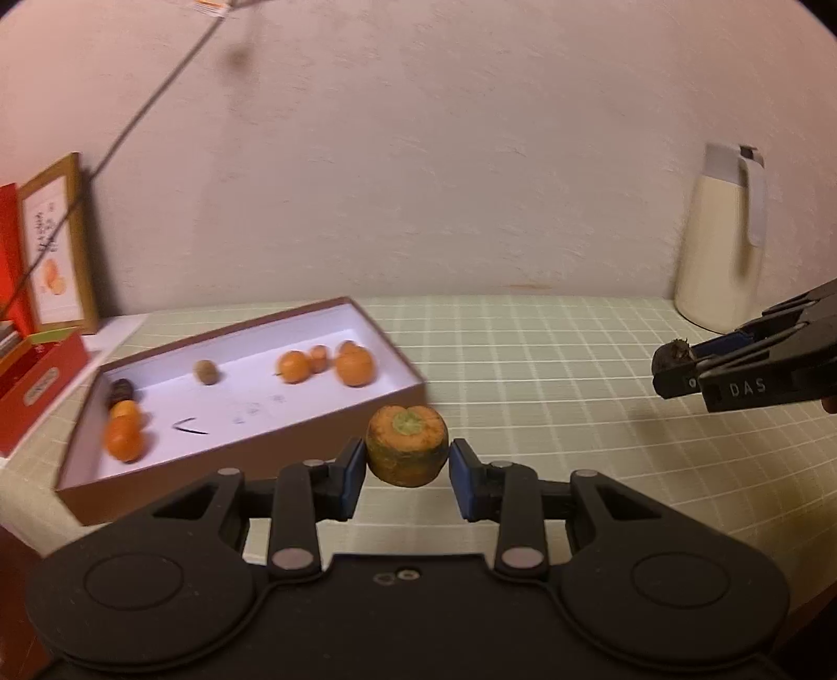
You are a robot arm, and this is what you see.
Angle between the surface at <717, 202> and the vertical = 6°
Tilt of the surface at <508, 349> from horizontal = 0°
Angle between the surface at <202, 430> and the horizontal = 1°
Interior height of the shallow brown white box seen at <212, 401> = 43 millimetres
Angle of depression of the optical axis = 29°
